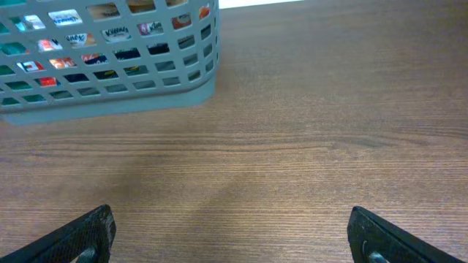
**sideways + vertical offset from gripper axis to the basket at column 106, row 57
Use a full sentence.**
The sideways and vertical offset from the gripper's axis to the basket at column 106, row 57 is 136 mm left and 38 mm up.

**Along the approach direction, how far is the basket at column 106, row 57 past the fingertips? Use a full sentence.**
Counting only the direction the gripper points, the basket at column 106, row 57 is ahead of the jaw tips by 190 mm.

